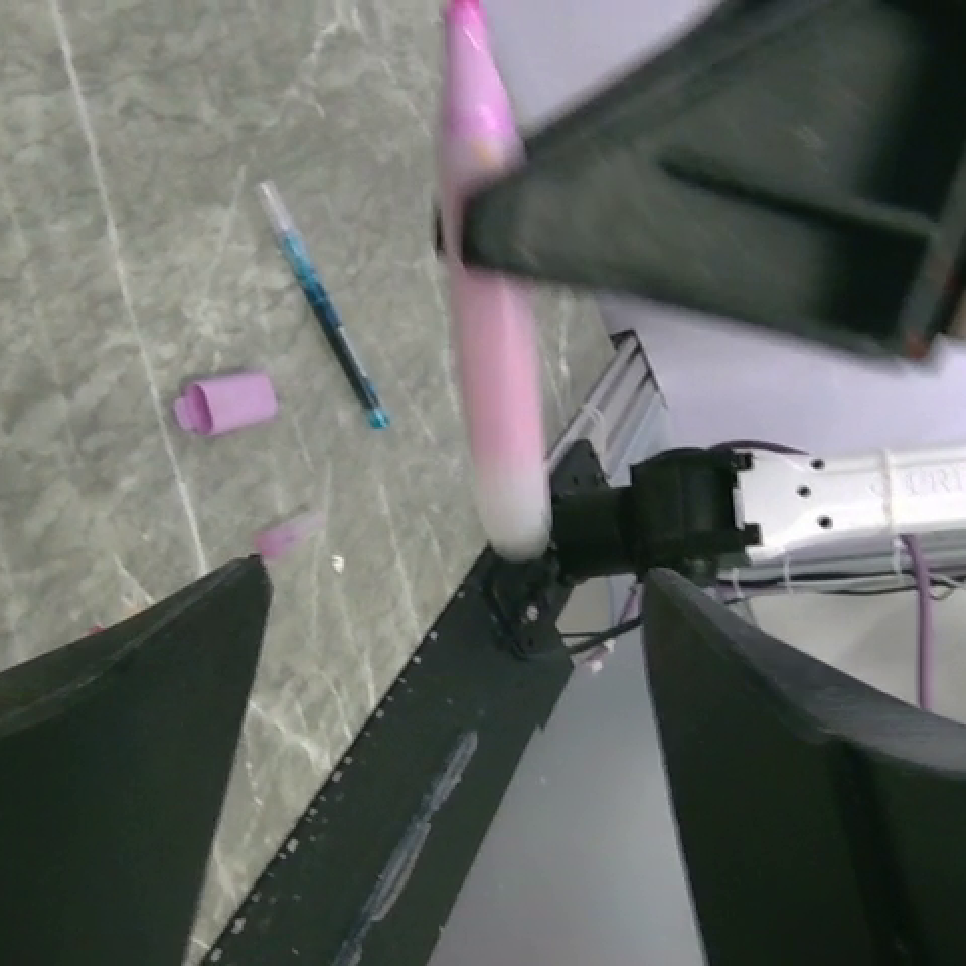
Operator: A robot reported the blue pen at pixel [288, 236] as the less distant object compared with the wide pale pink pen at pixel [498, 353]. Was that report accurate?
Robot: no
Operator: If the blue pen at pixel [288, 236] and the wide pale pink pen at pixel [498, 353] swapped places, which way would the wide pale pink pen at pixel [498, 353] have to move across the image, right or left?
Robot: left
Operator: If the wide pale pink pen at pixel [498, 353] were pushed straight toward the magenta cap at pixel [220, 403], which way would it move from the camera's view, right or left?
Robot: left
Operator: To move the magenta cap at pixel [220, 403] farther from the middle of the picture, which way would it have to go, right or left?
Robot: left
